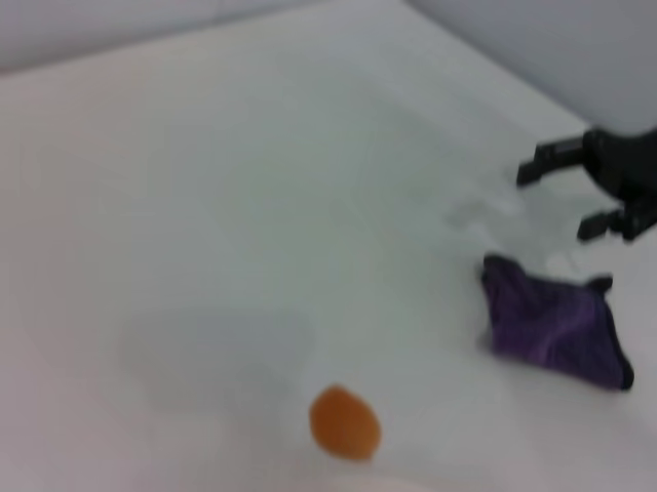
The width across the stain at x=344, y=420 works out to 41 mm.
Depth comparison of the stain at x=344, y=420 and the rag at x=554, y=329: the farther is the rag.
